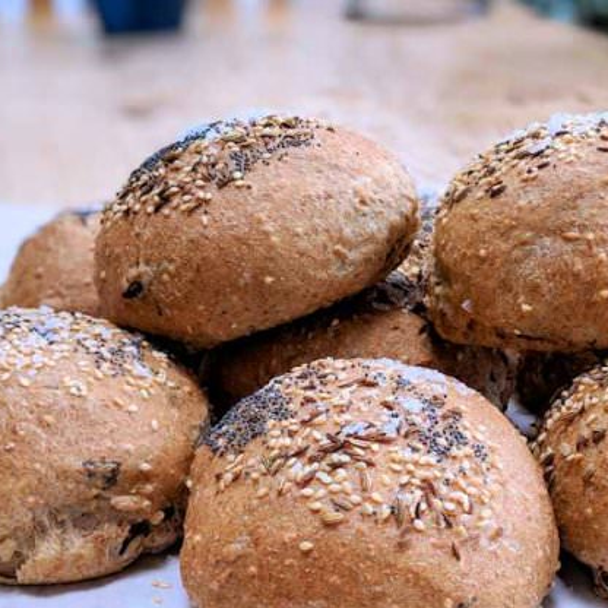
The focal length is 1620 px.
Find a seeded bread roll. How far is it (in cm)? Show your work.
Location: (366, 526)
Opposite edges: (187, 526), (553, 523)
Apparent size = sqrt((553 - 187)^2 + (526 - 523)^2) = 366 px
Physical size: about 9.2 cm
Depth = focal length * physical size / apparent size = 1620 * 9.2 / 366 = 40.7 cm
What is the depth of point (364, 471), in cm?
41.0
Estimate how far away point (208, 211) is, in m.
0.47
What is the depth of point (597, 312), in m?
0.43
